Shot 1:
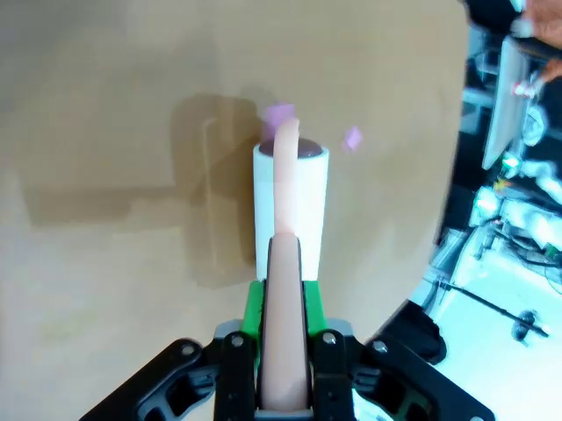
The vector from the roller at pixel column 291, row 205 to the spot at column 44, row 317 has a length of 14.9 centimetres.
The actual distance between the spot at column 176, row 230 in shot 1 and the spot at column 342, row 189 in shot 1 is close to 16.4 centimetres.
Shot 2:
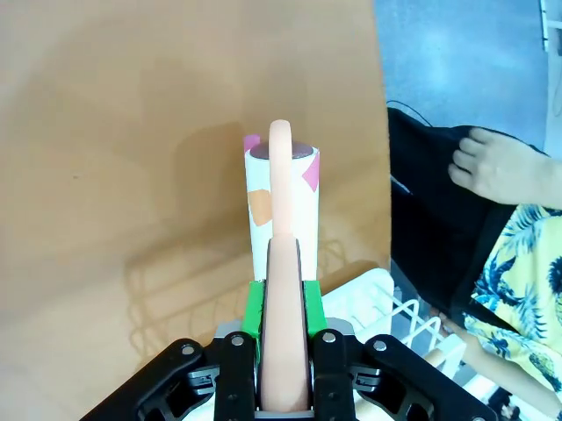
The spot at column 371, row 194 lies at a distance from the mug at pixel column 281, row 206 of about 16.6 centimetres.
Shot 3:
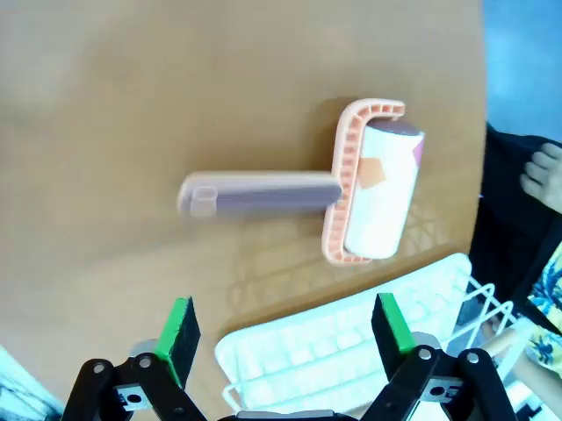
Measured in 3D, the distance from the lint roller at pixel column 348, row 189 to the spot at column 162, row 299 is 18.6 centimetres.
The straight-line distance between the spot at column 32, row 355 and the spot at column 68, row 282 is 15.1 centimetres.
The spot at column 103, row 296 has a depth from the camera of 24.9 centimetres.
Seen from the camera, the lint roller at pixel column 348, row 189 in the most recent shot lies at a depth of 23.2 centimetres.
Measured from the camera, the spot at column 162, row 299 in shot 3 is 26.6 centimetres away.
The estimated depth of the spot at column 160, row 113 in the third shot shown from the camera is 19.2 centimetres.
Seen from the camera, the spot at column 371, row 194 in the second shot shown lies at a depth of 29.7 centimetres.
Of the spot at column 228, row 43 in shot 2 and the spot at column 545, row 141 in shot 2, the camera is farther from the spot at column 545, row 141 in shot 2.
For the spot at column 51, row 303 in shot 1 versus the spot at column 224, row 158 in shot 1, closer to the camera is the spot at column 51, row 303 in shot 1.
